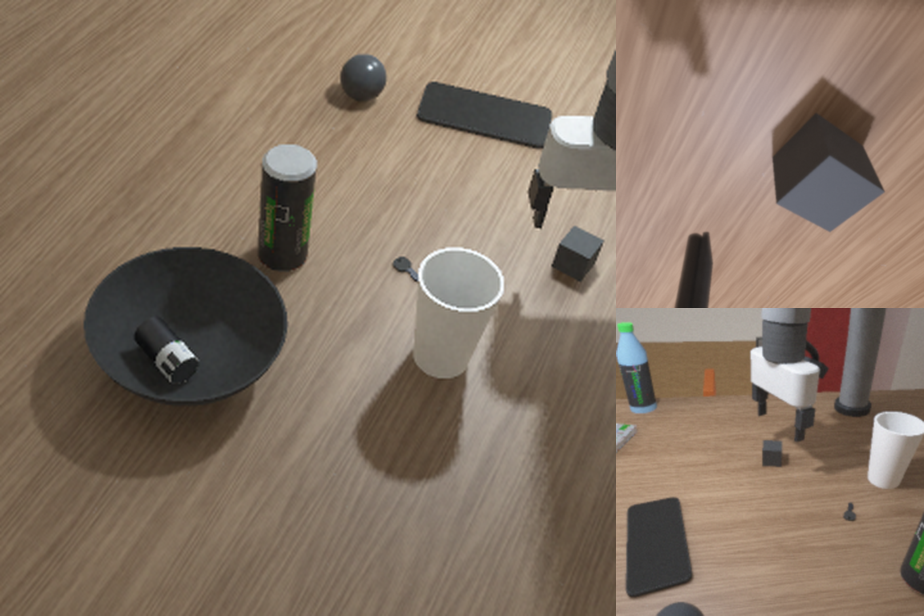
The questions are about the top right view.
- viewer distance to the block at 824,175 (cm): 14.0
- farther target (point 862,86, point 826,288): point 826,288
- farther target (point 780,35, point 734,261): point 734,261
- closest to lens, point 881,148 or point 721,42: point 721,42
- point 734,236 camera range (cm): 21.9
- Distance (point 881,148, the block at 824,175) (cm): 5.4
